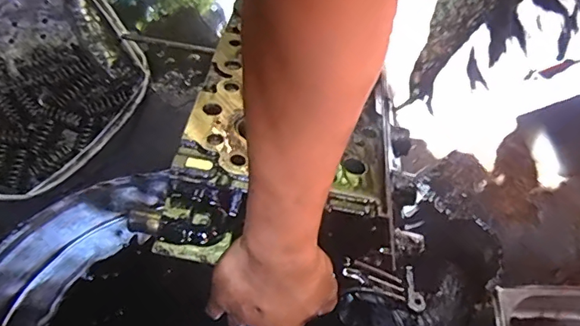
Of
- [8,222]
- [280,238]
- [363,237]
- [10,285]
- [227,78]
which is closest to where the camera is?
[280,238]

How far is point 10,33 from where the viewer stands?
0.827m

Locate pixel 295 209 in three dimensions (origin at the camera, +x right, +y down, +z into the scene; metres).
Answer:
(0.003, 0.031, 0.312)

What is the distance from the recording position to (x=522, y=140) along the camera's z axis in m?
0.862

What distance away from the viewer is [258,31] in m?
0.256

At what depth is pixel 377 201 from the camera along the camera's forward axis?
0.421m

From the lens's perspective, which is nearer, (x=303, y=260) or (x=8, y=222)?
(x=303, y=260)

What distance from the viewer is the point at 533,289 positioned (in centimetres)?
61.9

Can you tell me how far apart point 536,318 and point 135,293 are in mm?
605

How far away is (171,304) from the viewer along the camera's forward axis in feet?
2.222

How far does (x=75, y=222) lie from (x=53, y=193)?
104mm

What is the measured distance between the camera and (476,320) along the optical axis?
739 mm

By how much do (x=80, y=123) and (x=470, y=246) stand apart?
2.209 feet

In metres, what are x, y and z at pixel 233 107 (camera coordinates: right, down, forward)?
(-0.059, -0.057, 0.483)

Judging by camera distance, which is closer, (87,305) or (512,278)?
(87,305)

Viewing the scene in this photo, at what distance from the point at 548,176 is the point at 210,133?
0.648m

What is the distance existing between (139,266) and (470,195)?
21.51 inches

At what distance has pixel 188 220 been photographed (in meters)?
0.411

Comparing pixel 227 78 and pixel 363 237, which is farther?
pixel 227 78

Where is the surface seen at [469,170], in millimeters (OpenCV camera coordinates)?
(296, 13, 825)

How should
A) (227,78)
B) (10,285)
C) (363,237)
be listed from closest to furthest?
(363,237) → (227,78) → (10,285)

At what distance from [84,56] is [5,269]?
0.405 metres

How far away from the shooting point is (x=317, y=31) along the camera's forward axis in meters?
0.241
